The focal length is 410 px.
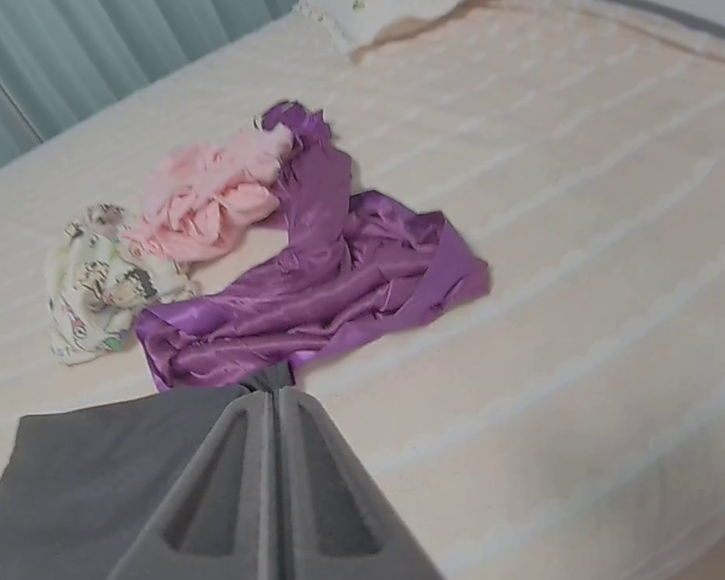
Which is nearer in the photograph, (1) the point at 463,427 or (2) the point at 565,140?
(1) the point at 463,427

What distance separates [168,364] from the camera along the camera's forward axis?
360 millimetres

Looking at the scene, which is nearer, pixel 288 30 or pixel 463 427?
pixel 463 427

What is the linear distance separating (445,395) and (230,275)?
0.267 metres

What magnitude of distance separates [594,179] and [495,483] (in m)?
0.291

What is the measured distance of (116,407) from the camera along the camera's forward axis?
0.335 meters

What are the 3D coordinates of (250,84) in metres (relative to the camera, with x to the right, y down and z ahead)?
(-0.234, -0.444, 0.798)

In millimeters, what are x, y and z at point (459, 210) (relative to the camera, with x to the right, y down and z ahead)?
(99, -76, 414)

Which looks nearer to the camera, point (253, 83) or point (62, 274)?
point (62, 274)

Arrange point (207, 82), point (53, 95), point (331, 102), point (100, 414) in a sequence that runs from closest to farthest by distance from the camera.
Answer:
point (100, 414), point (331, 102), point (207, 82), point (53, 95)

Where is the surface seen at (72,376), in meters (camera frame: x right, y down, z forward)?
(-0.324, 0.118, 0.407)

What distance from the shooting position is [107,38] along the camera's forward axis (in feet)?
3.962

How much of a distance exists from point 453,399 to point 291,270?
0.570 feet

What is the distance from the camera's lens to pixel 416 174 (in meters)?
0.465

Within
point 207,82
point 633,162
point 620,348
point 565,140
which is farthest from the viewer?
point 207,82

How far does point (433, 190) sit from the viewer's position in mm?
443

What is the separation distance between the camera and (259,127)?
62.0 centimetres

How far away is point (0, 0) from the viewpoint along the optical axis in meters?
0.910

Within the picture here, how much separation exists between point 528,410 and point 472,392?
1.62 inches

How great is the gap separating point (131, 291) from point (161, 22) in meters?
1.443

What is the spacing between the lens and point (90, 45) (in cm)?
119.7

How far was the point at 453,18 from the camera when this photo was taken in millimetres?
699

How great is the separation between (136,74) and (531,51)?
1.527 meters
